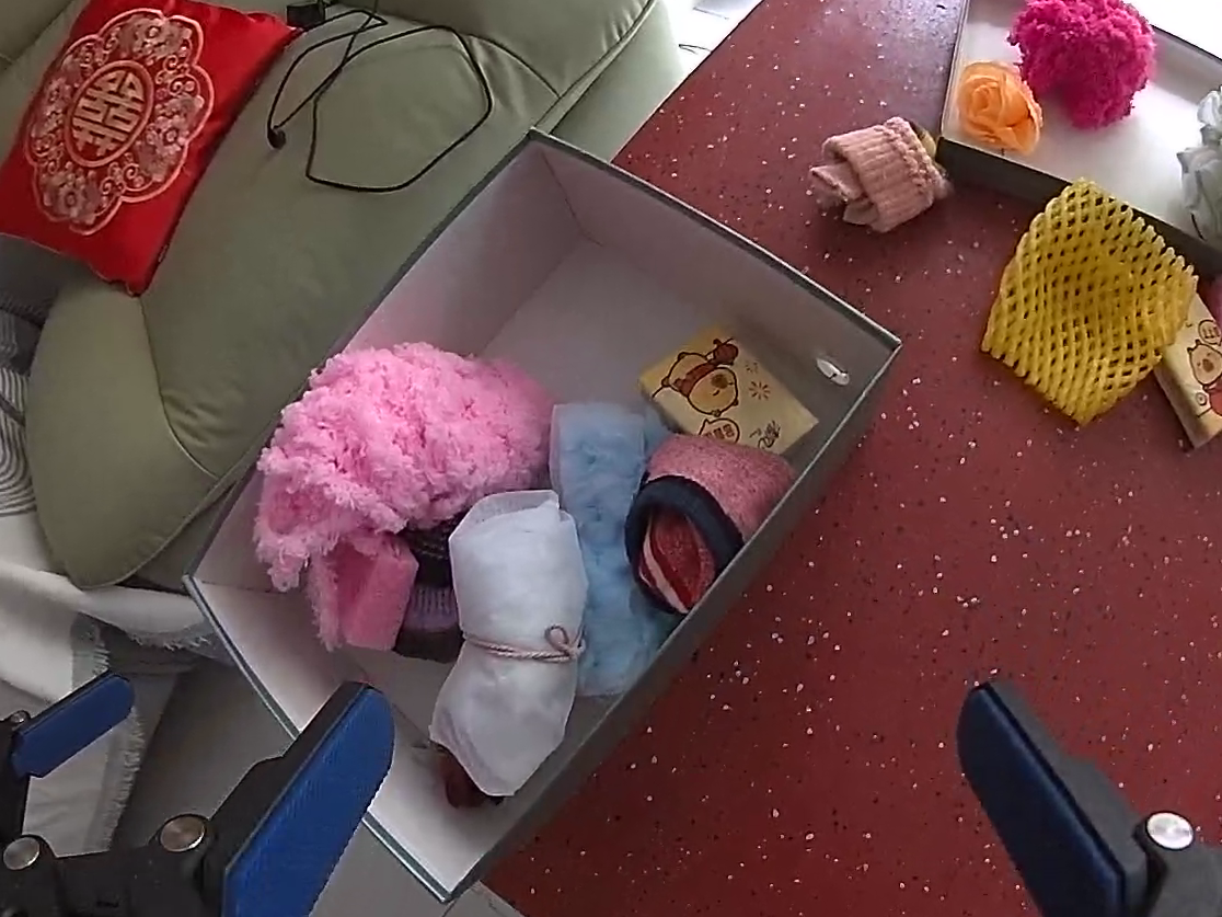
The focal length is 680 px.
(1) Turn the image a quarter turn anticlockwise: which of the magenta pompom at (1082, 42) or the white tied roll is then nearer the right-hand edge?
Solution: the white tied roll
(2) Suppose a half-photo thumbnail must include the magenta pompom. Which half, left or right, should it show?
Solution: right
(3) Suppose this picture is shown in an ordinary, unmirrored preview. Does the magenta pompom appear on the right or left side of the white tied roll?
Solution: right
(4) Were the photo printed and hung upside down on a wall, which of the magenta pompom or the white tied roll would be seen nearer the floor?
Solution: the magenta pompom
